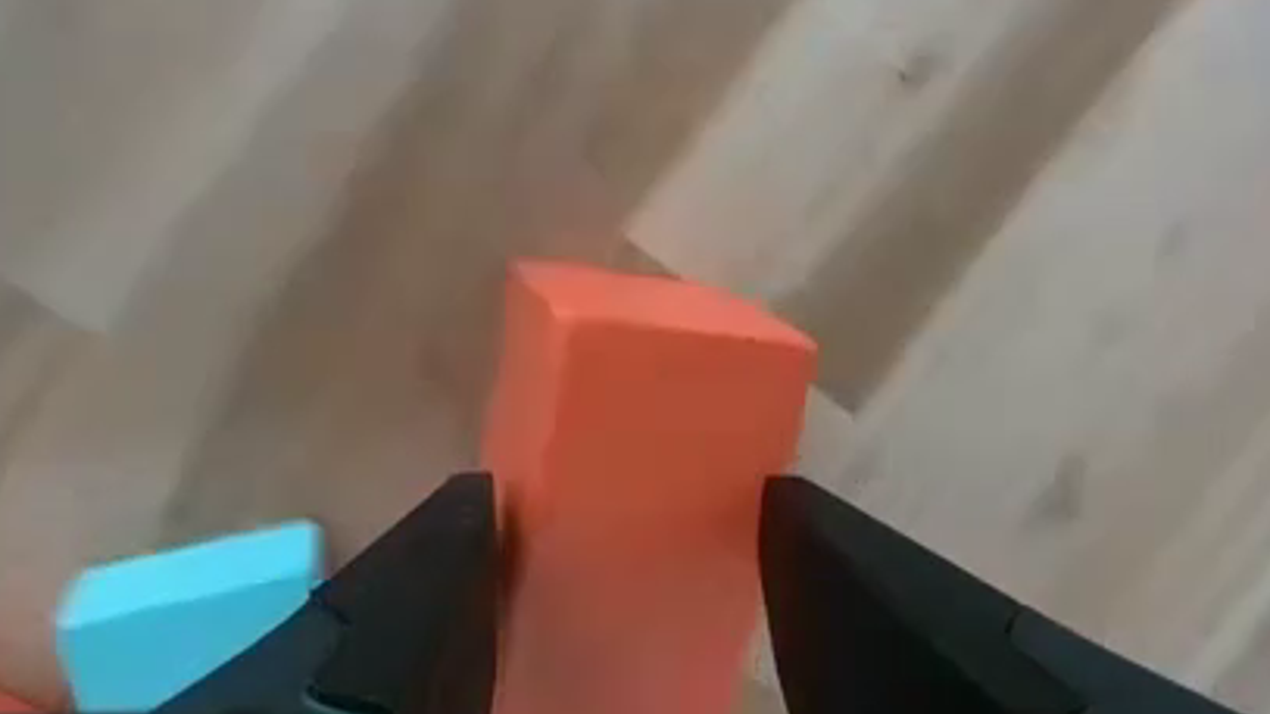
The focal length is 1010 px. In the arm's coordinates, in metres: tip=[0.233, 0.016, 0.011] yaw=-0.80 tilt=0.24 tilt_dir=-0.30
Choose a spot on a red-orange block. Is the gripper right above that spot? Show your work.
Red-orange block: at (631, 531)
Going straight down, the gripper lands at: (655, 528)
Gap right in the picture ~ -0.004 m
Gap up in the picture ~ 0.001 m
Picture right, in the arm's axes = (cos(yaw), sin(yaw)) = (cos(-0.80), sin(-0.80)) = (0.697, -0.717)
Picture up, in the arm's axes = (-sin(yaw), cos(yaw)) = (0.717, 0.697)
Move = gap right * picture right + gap up * picture up = -0.004 * (0.697, -0.717) + 0.001 * (0.717, 0.697) = (-0.002, 0.004) m
Target = tip + move = (0.233, 0.016) + (-0.002, 0.004) = (0.231, 0.020) m
Length of the move = sqrt((-0.002)**2 + 0.004**2) = 0.004 m
Lined up (within 0.02 m)? 0.004 < 0.02, so yes
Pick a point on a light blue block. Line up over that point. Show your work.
Light blue block: at (191, 609)
Going straight down, the gripper lands at: (655, 528)
Gap right in the picture ~ -0.051 m
Gap up in the picture ~ -0.011 m
Picture right, in the arm's axes = (cos(yaw), sin(yaw)) = (cos(-0.80), sin(-0.80)) = (0.697, -0.717)
Picture up, in the arm's axes = (-sin(yaw), cos(yaw)) = (0.717, 0.697)
Move = gap right * picture right + gap up * picture up = -0.051 * (0.697, -0.717) + (-0.011) * (0.717, 0.697) = (-0.043, 0.029) m
Target = tip + move = (0.233, 0.016) + (-0.043, 0.029) = (0.190, 0.045) m
Length of the move = sqrt((-0.043)**2 + 0.029**2) = 0.052 m
Lined up already (within 0.02 m)? 0.052 >= 0.02, so no
